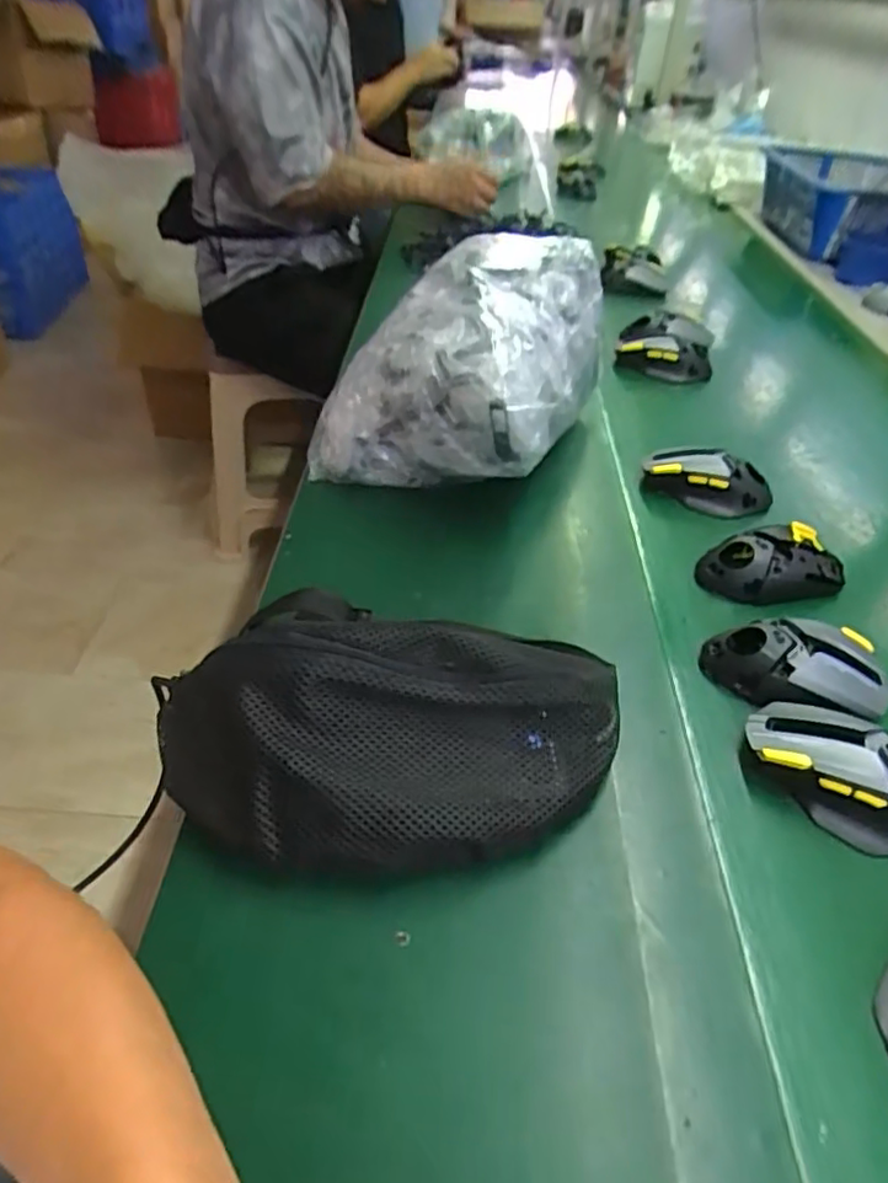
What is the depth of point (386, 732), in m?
0.367
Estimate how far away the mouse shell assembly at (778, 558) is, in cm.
56.9
